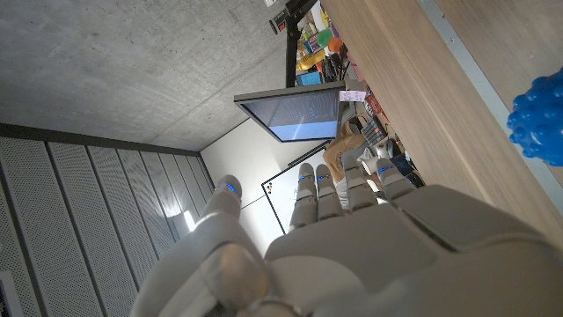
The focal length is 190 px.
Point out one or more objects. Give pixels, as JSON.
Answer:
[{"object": "blue ball", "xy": [538, 119]}]

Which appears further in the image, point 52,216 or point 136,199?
point 136,199

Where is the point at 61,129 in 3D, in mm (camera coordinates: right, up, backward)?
(-1416, 231, -1248)

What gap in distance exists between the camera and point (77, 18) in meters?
0.816

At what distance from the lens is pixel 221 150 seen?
2526 mm

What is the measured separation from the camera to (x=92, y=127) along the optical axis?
136.1cm

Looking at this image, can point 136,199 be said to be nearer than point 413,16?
No

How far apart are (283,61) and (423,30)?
1.708 metres

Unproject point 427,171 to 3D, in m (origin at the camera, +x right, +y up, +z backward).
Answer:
(0.307, -0.006, -0.413)

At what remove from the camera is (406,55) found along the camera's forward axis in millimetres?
301

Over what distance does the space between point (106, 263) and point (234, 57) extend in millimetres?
1466

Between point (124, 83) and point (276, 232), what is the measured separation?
1878 millimetres

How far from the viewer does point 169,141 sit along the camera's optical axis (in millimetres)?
2016

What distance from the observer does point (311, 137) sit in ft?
3.900

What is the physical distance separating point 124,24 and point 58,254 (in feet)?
3.582

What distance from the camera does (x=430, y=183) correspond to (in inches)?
16.72

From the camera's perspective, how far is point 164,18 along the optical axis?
0.980 metres
